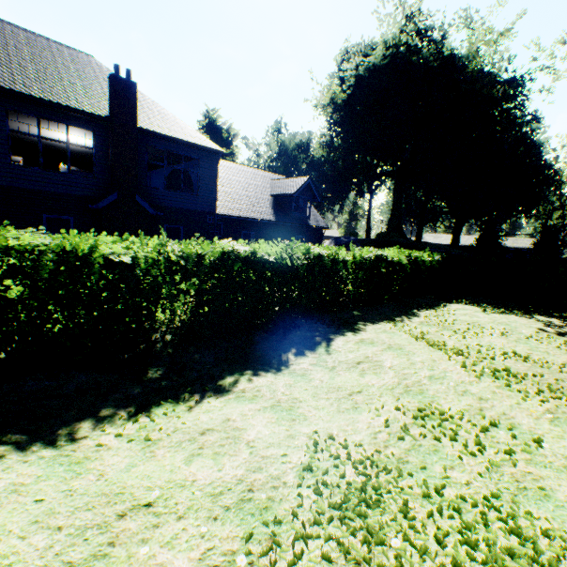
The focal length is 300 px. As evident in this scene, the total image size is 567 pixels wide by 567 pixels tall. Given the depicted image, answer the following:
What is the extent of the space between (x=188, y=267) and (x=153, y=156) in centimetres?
1591

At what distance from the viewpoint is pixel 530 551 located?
2830mm

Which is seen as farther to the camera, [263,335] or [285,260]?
[285,260]

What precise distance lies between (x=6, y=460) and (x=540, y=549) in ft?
18.8

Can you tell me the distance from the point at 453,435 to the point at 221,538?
3474mm

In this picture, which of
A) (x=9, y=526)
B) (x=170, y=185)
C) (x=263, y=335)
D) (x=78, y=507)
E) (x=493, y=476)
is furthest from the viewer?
(x=170, y=185)

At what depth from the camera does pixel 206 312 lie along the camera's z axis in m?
7.34

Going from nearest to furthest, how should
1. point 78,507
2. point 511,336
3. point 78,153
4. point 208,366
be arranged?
point 78,507, point 208,366, point 511,336, point 78,153

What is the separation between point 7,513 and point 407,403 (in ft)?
18.4

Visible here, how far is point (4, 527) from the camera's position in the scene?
107 inches

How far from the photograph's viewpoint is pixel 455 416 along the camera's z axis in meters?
5.14

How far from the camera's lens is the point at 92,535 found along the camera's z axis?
278 cm

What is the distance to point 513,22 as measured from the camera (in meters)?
25.6

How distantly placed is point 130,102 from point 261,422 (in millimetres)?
15088

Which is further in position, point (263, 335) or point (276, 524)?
point (263, 335)

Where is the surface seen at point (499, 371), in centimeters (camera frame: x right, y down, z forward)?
(506, 206, 692)

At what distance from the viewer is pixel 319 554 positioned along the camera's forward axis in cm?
270

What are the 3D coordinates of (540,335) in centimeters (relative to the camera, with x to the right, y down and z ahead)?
(907, 185, 1044)

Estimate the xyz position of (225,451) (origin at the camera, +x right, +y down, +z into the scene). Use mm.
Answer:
(-764, 2222, 3953)

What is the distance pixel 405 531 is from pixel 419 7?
151ft

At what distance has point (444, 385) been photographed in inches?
241

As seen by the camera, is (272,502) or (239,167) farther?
(239,167)

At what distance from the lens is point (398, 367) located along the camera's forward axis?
6823 mm
